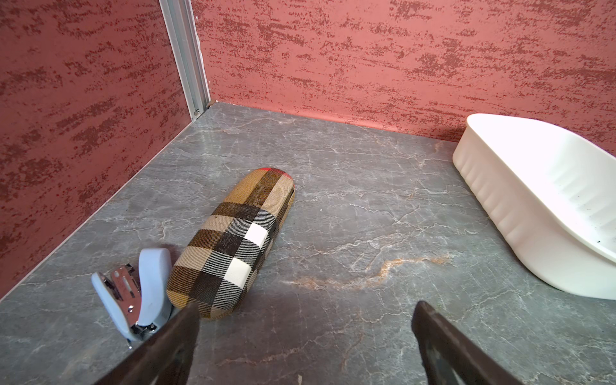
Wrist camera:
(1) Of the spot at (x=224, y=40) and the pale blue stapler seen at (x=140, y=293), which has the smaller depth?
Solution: The pale blue stapler seen at (x=140, y=293).
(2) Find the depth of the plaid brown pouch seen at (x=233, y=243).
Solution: Approximately 17.5 cm.
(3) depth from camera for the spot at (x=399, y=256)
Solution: Approximately 22.6 cm.
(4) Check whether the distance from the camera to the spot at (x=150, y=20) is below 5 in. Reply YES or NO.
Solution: NO.
